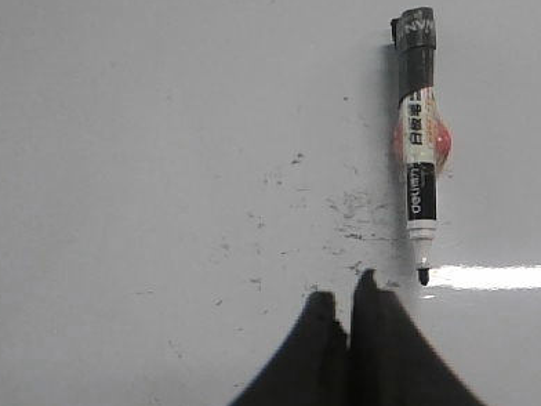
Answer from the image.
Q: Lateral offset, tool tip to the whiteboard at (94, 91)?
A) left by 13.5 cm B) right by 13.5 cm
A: A
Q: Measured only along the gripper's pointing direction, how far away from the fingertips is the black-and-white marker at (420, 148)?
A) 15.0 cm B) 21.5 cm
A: B
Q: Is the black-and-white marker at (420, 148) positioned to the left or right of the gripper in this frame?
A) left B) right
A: B
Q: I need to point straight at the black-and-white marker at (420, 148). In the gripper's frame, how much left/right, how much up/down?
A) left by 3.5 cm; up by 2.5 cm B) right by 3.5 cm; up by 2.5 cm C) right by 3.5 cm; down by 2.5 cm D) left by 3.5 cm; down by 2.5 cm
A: C
